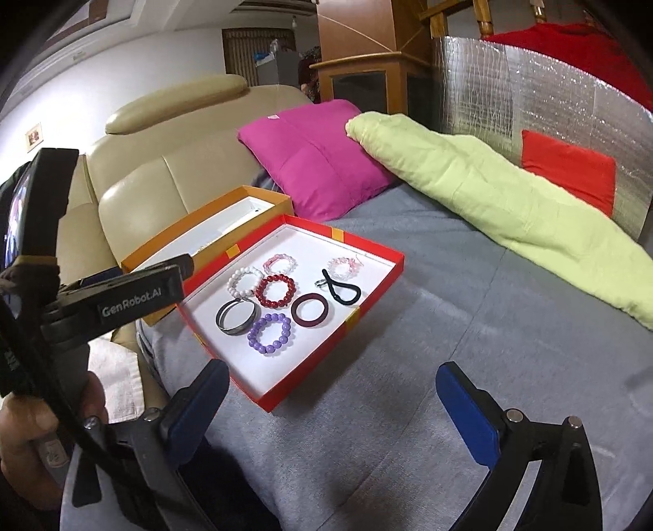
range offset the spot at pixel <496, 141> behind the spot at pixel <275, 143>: 193 mm
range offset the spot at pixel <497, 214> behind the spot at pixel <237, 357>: 87 mm
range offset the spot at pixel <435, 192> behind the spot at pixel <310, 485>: 258 mm
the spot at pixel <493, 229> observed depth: 385 mm
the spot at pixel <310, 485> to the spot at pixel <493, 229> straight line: 478 mm
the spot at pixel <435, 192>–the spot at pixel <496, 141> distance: 647 mm
